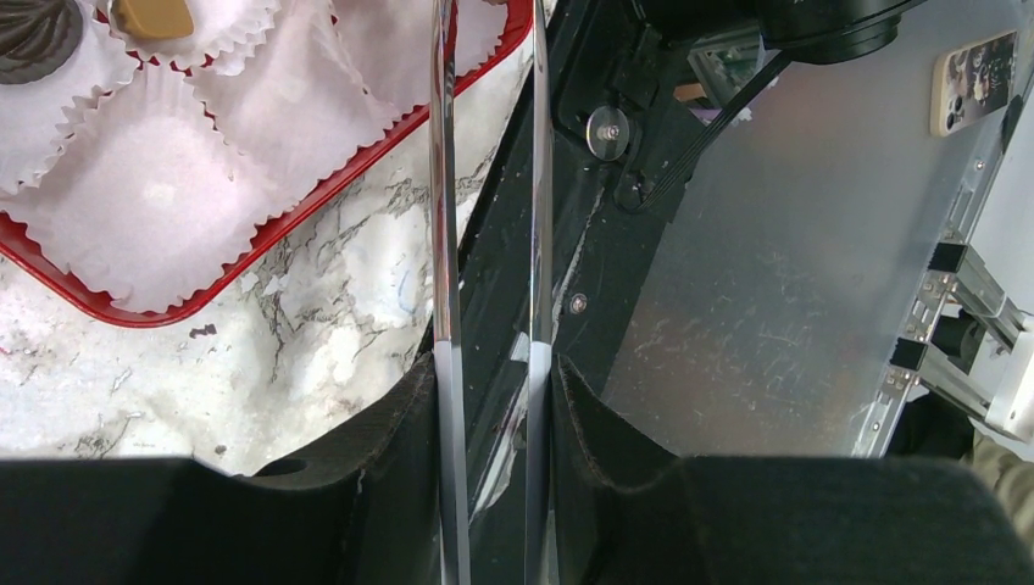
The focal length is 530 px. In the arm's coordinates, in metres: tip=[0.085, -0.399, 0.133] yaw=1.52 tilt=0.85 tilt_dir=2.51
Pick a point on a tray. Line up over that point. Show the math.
Tray: at (321, 195)
Going straight down, the gripper lands at: (370, 297)
Error right in the picture ≈ -0.028 m
Error up in the picture ≈ 0.047 m
Picture right, in the arm's axes = (cos(yaw), sin(yaw)) = (cos(1.52), sin(1.52)) = (0.051, 0.999)
Picture up, in the arm's axes = (-sin(yaw), cos(yaw)) = (-0.999, 0.051)
Move = error right × picture right + error up × picture up = -0.028 × (0.051, 0.999) + 0.047 × (-0.999, 0.051) = (-0.048, -0.026) m
New position = tip + move = (0.085, -0.399) + (-0.048, -0.026) = (0.037, -0.425) m
Distance to move = √((-0.048)² + (-0.026)²) = 0.055 m
Lined up already (within 0.02 m)? 0.055 ≥ 0.02, so no
